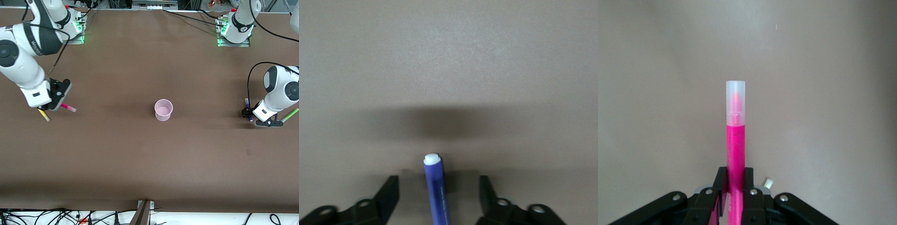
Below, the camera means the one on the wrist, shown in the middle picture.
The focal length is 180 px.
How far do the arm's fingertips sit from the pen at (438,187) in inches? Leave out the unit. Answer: 0.3
